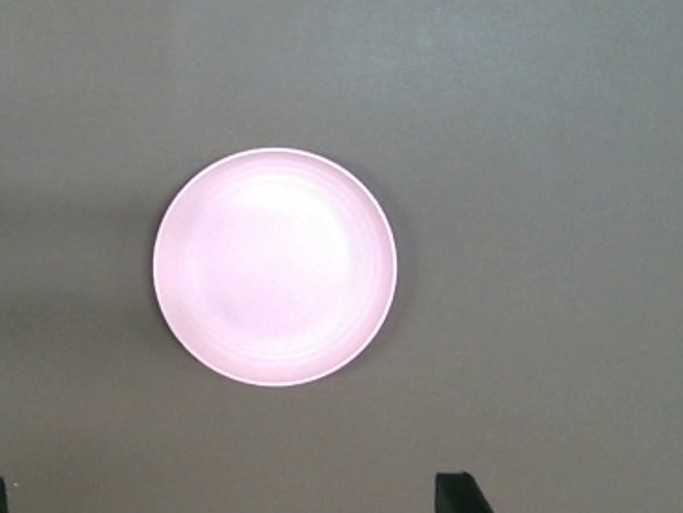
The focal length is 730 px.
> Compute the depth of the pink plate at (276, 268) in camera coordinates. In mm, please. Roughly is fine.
598 mm, roughly.
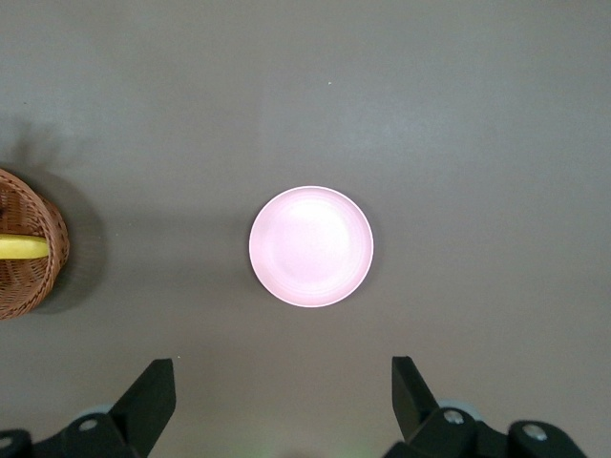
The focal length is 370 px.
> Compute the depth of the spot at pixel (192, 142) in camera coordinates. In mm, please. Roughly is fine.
582 mm, roughly.
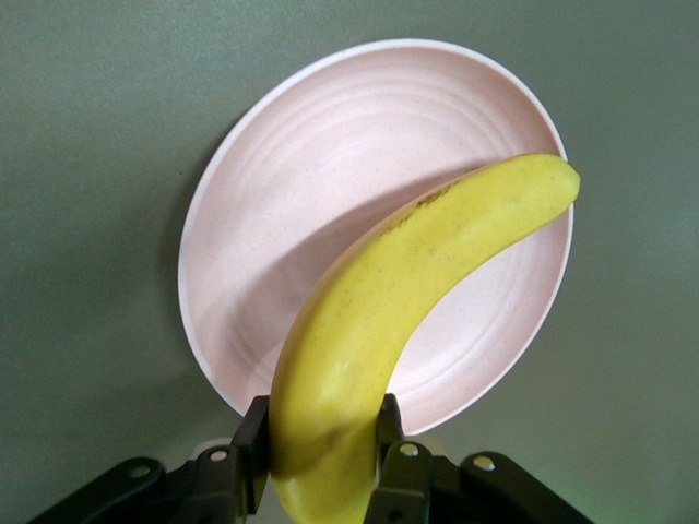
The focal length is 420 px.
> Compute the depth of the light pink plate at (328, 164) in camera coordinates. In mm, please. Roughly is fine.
180 mm, roughly.
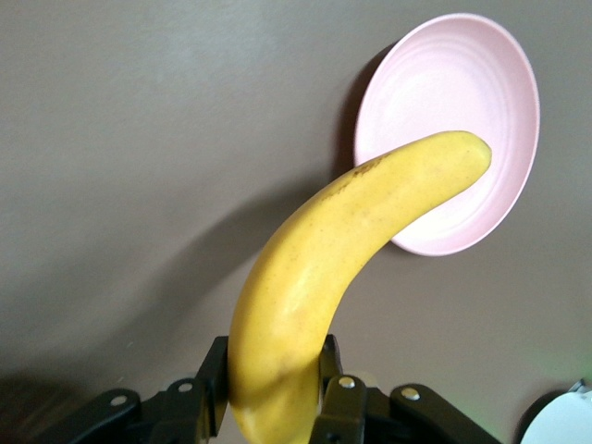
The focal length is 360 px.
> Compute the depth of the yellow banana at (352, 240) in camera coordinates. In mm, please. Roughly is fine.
140 mm, roughly.
